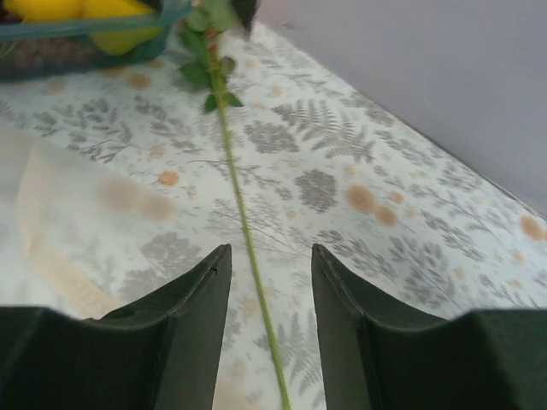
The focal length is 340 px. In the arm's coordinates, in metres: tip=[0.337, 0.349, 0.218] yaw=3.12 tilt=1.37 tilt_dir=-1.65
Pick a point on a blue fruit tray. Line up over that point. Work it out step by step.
Blue fruit tray: pixel (46, 49)
Spot straight below the gripper: (216, 323)
Gap right in the image ~ -0.211 m
Gap up in the image ~ 0.267 m
Image right, in the arm's axes = (cos(yaw), sin(yaw)) = (cos(3.12), sin(3.12)) = (-1.000, 0.022)
Image up, in the arm's axes = (-sin(yaw), cos(yaw)) = (-0.022, -1.000)
Move = gap right * image right + gap up * image up = -0.211 * (-1.000, 0.022) + 0.267 * (-0.022, -1.000) = (0.205, -0.272) m
New position = tip + move = (0.337, 0.349) + (0.205, -0.272) = (0.542, 0.077) m
Length of the move = sqrt(0.205**2 + (-0.272)**2) = 0.341 m
Lined up to begin with (within 0.02 m)? 0.341 >= 0.02, so no
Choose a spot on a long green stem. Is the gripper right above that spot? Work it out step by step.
Long green stem: pixel (219, 89)
Spot straight below the gripper: (216, 323)
Gap right in the image ~ -0.022 m
Gap up in the image ~ 0.290 m
Image right, in the arm's axes = (cos(yaw), sin(yaw)) = (cos(3.12), sin(3.12)) = (-1.000, 0.022)
Image up, in the arm's axes = (-sin(yaw), cos(yaw)) = (-0.022, -1.000)
Move = gap right * image right + gap up * image up = -0.022 * (-1.000, 0.022) + 0.290 * (-0.022, -1.000) = (0.016, -0.290) m
New position = tip + move = (0.337, 0.349) + (0.016, -0.290) = (0.353, 0.059) m
Length of the move = sqrt(0.016**2 + (-0.290)**2) = 0.290 m
Lined up (within 0.02 m)? 0.290 >= 0.02, so no
